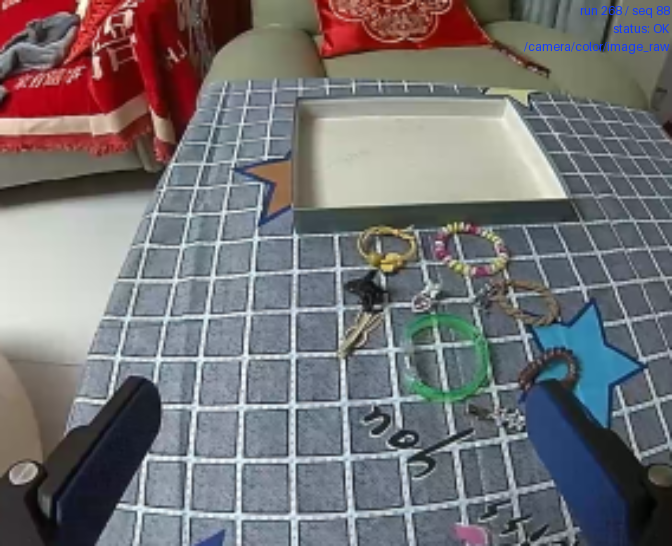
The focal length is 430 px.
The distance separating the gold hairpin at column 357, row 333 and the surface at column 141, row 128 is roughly 0.890 meters.
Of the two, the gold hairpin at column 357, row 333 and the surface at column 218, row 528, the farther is the gold hairpin at column 357, row 333.
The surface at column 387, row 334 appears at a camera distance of 0.355 meters.
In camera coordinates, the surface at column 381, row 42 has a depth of 0.894 meters.
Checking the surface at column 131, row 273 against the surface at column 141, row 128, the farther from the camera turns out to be the surface at column 141, row 128.
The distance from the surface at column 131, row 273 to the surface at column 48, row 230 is 1.081 meters.
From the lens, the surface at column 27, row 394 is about 0.863 meters away.
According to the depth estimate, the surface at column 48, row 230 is 1.186 meters from the camera.
